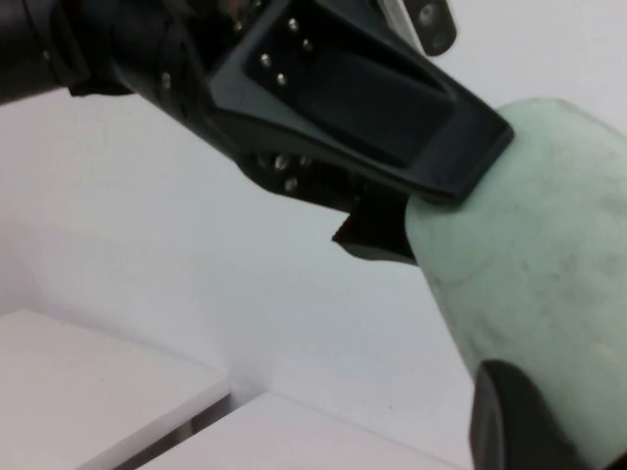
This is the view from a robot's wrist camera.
<question>Let me know the depth of the surface at (x=201, y=157).</question>
<answer>The camera is 794 mm from the surface at (x=201, y=157).</answer>
<question>Let me know the depth of the surface at (x=48, y=308).</question>
<answer>The camera is 1167 mm from the surface at (x=48, y=308).</answer>
<question>Let me know the depth of the surface at (x=15, y=410).</question>
<answer>The camera is 853 mm from the surface at (x=15, y=410).</answer>
<question>Let me know the depth of the surface at (x=471, y=67).</question>
<answer>The camera is 557 mm from the surface at (x=471, y=67).</answer>
